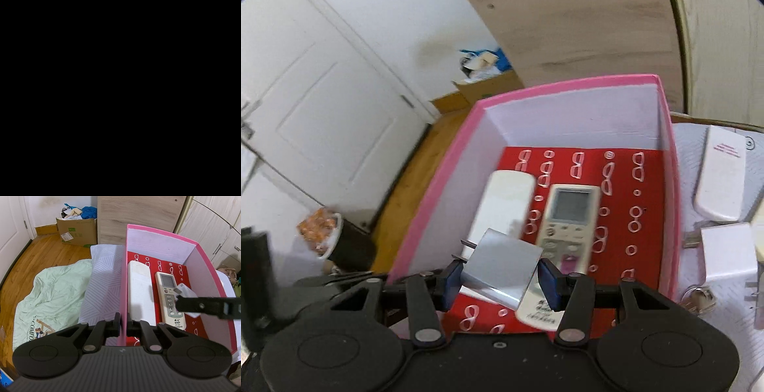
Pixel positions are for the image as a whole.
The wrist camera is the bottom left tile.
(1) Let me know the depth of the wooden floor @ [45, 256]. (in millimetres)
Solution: Approximately 780 mm.
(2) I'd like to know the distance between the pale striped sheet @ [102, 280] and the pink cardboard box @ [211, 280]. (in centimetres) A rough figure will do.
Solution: It's about 27 cm.
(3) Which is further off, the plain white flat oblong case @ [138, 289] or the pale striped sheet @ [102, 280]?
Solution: Farther: the pale striped sheet
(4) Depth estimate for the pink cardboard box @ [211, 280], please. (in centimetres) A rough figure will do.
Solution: I'd say 20 cm.
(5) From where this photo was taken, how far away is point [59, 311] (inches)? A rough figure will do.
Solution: I'd say 21 in.
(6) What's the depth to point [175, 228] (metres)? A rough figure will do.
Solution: The depth is 0.54 m.
